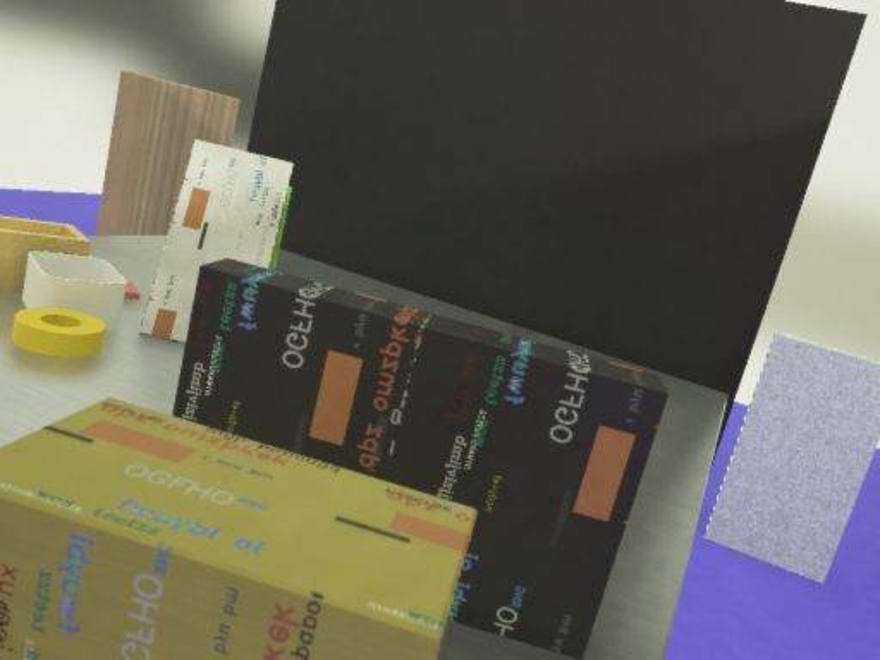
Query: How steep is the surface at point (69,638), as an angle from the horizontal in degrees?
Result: roughly 90°
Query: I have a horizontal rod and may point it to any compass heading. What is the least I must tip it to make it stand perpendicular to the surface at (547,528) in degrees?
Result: roughly 0°
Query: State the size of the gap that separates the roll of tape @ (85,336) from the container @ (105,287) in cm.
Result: roughly 0.6 cm
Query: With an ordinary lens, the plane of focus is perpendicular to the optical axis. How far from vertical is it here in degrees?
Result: roughly 12°
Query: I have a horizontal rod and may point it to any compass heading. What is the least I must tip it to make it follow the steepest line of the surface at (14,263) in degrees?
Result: roughly 90°
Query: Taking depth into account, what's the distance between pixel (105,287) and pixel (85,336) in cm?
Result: roughly 8.1 cm
